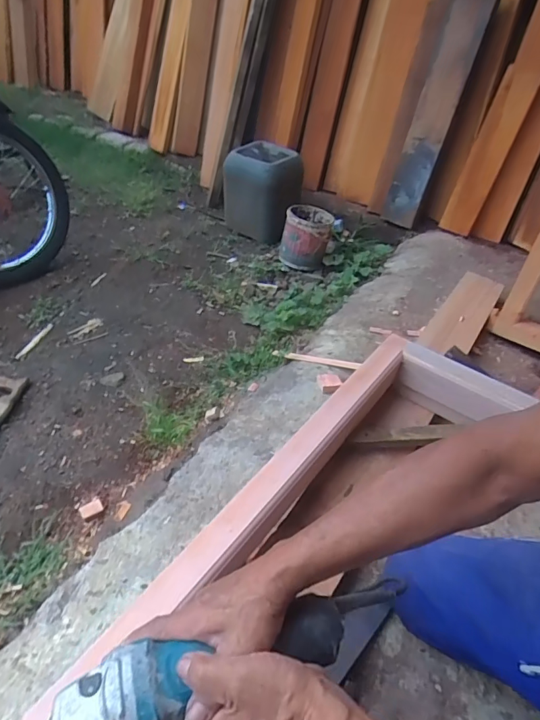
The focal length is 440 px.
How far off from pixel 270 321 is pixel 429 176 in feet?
3.370

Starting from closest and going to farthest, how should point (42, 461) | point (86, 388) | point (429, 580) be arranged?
1. point (429, 580)
2. point (42, 461)
3. point (86, 388)

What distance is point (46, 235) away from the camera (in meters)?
1.552

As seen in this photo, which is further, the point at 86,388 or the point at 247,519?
the point at 86,388

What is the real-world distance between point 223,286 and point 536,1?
1.443 m

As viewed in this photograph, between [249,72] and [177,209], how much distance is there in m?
0.627

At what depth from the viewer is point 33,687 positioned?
588 millimetres

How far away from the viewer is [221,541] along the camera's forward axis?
0.569m

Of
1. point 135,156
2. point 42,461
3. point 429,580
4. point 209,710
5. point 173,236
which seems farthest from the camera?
point 135,156

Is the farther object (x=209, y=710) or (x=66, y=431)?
(x=66, y=431)

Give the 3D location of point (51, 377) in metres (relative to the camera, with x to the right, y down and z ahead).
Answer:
(-0.563, 0.044, 1.145)

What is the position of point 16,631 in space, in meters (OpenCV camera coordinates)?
(-0.392, 0.420, 0.688)

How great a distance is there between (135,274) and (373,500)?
4.410 ft

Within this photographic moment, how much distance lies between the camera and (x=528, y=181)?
1.748m

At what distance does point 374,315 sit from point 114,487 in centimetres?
82.5

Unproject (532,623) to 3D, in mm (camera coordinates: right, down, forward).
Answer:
(295, 296, 498)

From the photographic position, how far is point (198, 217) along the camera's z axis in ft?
6.518

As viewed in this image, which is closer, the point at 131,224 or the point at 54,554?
the point at 54,554

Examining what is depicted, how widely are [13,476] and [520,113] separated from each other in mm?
1952

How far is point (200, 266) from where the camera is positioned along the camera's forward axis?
168.2cm

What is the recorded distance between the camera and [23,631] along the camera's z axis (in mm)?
680

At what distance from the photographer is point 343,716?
1.088ft

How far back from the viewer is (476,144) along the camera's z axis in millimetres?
1720
